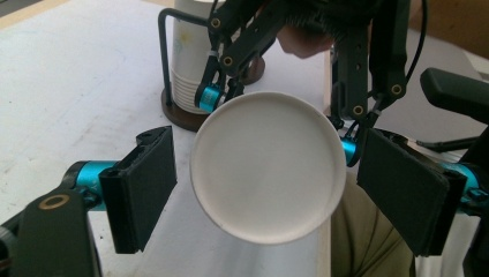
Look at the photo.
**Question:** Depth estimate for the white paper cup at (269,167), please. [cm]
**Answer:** ~11.8 cm

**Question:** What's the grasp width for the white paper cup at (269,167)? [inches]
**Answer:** ~2.7 in

